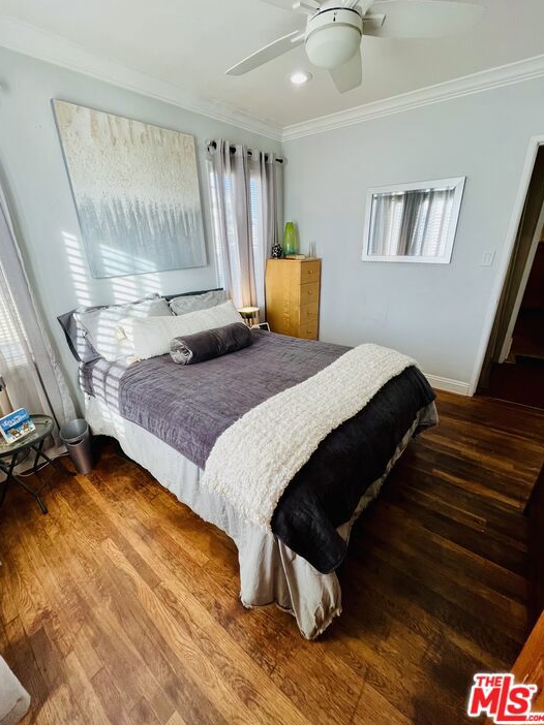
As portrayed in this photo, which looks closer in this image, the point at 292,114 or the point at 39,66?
the point at 39,66

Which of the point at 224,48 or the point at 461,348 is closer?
the point at 224,48

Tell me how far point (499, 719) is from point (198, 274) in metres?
3.00

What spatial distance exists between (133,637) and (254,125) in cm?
394

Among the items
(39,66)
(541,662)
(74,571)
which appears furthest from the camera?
(39,66)

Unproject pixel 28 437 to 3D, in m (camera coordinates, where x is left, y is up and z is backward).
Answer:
(1.38, -0.43, -1.75)

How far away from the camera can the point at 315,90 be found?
2.44 metres

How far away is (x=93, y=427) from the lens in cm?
218

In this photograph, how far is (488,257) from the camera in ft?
8.34

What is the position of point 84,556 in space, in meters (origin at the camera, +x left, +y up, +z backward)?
(0.93, -0.96, -1.52)

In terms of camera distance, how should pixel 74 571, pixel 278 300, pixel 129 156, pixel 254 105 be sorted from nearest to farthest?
pixel 74 571 < pixel 129 156 < pixel 254 105 < pixel 278 300

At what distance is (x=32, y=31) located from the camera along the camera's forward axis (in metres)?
1.69

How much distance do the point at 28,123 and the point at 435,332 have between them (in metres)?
3.43

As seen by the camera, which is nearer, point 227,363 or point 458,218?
point 227,363

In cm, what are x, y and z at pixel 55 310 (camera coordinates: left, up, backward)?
(147, 36, -207)

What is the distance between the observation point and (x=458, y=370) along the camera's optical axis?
9.59ft

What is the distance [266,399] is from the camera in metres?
1.51

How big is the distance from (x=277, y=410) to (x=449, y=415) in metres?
1.95

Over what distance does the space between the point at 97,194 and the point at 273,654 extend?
9.00 feet

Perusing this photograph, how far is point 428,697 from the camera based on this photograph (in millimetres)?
1016

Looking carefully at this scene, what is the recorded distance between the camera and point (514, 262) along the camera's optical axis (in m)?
3.04

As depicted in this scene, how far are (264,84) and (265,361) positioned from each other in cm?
216

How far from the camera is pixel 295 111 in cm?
286
